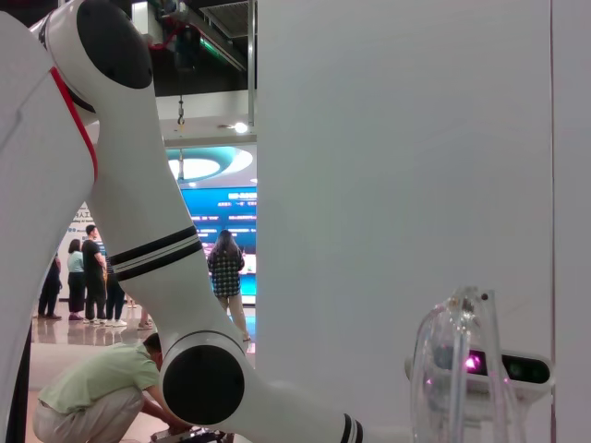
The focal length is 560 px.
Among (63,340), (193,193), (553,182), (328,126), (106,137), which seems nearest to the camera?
(106,137)

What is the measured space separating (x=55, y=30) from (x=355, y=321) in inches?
19.30

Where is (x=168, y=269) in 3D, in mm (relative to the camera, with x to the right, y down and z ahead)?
(-97, 33, 409)

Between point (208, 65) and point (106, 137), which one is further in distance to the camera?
point (208, 65)

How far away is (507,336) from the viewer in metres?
0.66

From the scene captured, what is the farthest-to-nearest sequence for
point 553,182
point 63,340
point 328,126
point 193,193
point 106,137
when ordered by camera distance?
point 193,193
point 63,340
point 328,126
point 553,182
point 106,137

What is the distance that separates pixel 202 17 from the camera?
458.8 cm

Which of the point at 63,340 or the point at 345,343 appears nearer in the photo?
the point at 345,343

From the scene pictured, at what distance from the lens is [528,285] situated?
2.145 ft

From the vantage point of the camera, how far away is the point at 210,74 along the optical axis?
479.0 cm

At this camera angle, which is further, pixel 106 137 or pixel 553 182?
pixel 553 182

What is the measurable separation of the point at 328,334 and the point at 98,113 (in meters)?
0.45

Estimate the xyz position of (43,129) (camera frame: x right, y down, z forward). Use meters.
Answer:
(-0.136, -0.050, 0.297)

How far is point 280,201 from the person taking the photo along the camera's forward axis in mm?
761

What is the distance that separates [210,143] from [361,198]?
13.022 ft

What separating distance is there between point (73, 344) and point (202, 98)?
88.51 inches

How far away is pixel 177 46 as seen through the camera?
4.82 m

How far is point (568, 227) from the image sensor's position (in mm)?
639

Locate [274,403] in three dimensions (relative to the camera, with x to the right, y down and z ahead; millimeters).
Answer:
(-21, 138, 431)

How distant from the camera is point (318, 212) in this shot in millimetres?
741

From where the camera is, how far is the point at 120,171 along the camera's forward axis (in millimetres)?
393

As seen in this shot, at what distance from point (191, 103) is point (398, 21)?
14.238 feet

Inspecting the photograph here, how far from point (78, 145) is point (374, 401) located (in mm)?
526
